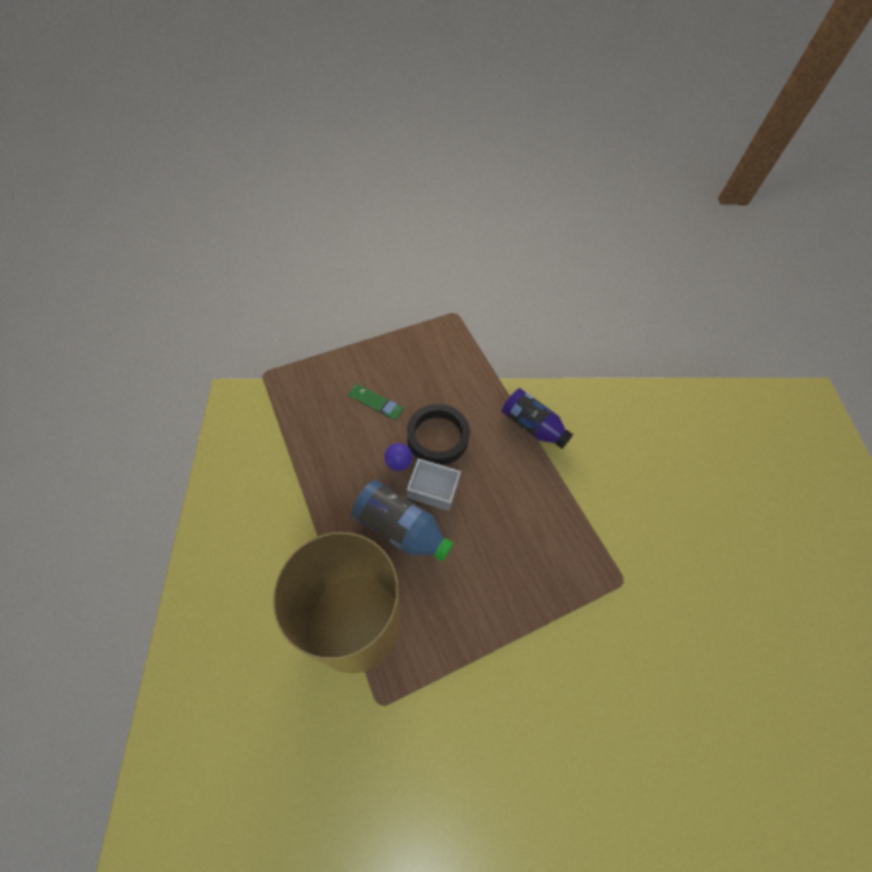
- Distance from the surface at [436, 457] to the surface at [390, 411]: 5 inches
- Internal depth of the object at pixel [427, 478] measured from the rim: 1 inch
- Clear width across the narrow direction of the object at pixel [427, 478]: 2 inches
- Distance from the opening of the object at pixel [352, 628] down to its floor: 7 inches
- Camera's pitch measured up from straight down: 30°
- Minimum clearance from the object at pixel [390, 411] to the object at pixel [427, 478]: 4 inches
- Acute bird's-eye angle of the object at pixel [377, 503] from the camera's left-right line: 33°
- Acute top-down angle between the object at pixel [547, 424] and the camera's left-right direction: 42°
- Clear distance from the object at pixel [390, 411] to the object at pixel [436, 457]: 1 inch
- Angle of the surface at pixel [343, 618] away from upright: 90°
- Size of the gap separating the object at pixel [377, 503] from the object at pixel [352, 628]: 2 inches
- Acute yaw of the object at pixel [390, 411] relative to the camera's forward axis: 64°
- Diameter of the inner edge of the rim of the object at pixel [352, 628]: 5 inches
